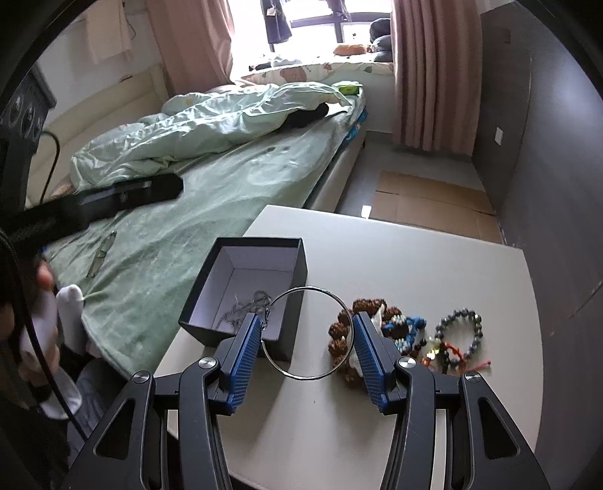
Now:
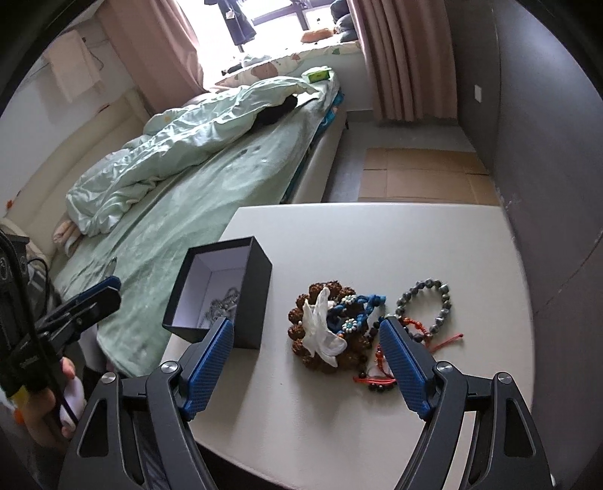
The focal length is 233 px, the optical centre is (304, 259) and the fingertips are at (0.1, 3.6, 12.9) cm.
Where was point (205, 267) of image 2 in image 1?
[229, 262]
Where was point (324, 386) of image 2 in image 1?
[362, 406]
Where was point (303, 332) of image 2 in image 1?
[346, 349]
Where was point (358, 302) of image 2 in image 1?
[406, 323]
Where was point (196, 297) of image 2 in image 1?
[215, 294]
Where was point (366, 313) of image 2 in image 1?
[413, 334]
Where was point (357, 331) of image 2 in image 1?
[405, 352]
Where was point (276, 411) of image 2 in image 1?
[307, 430]
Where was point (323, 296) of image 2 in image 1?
[379, 313]
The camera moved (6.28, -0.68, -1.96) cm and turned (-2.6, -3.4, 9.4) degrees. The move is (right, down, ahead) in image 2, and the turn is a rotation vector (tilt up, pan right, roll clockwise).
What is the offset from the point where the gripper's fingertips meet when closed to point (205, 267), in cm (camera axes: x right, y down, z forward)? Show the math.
Same point in image 1: (229, 262)
Lens distortion: too large to triangulate
Depth ≈ 30.4 cm
Right of the camera ≈ -13.8 cm
Down from the camera ≈ 1.1 cm
Offset = (right, down, depth) − fingertips = (-13.8, 1.1, 30.4) − (0.1, 3.6, 12.9) = (-13.9, -2.5, 17.5) cm
Is that point where the fingertips would close? no
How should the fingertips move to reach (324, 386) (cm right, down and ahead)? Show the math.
Same point in image 1: (362, 406)
Lens distortion: too large to triangulate
Depth ≈ 19.1 cm
Right of the camera ≈ 1.8 cm
Down from the camera ≈ 11.6 cm
Offset = (right, down, depth) − fingertips = (1.8, 11.6, 19.1) − (0.1, 3.6, 12.9) = (1.7, 8.0, 6.2) cm
Is that point where the fingertips would close? no
